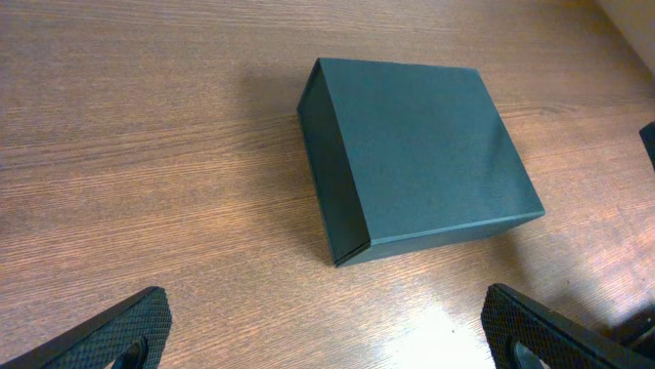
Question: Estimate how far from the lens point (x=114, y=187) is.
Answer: approx. 282 millimeters

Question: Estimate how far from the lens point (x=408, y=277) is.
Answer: approx. 343 millimeters

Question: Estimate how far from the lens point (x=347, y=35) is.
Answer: approx. 463 millimeters

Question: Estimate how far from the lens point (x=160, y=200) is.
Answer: approx. 291 millimeters

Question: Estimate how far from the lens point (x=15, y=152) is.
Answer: approx. 268 millimeters

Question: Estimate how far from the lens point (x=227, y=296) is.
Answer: approx. 278 millimeters

